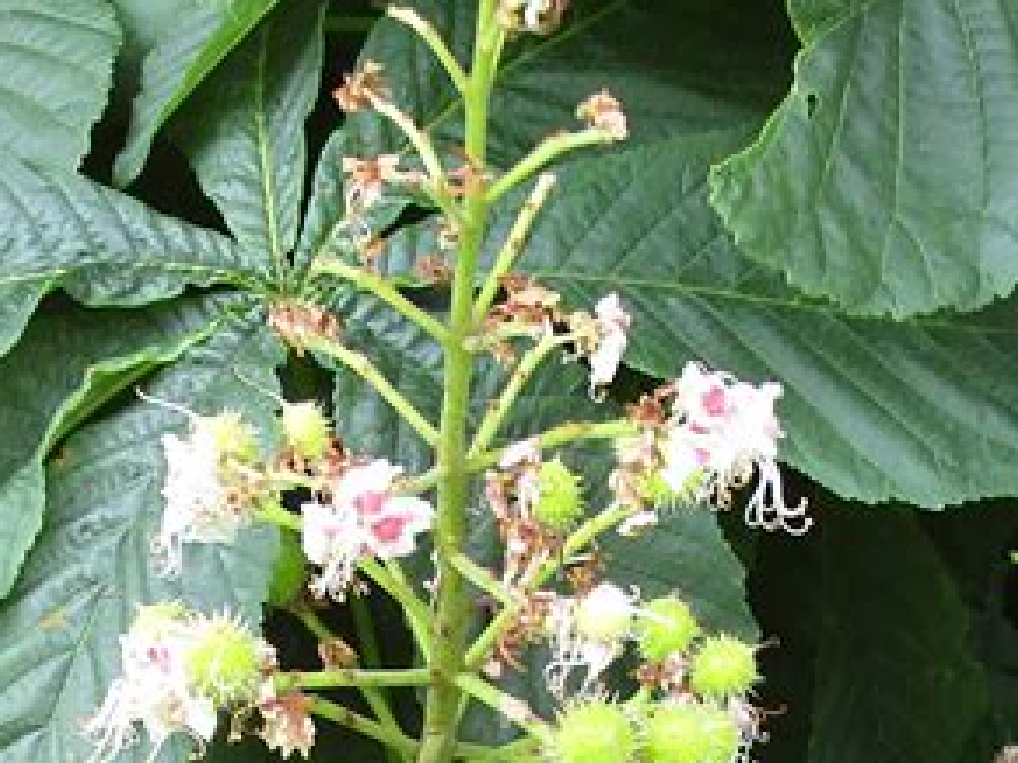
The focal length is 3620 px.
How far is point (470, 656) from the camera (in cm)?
54.2
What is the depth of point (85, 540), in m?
0.59
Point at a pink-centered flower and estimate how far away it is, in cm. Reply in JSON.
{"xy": [729, 446], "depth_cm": 51.6}
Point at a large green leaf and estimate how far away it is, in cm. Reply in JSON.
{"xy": [841, 362], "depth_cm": 60.0}
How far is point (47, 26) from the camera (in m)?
0.66
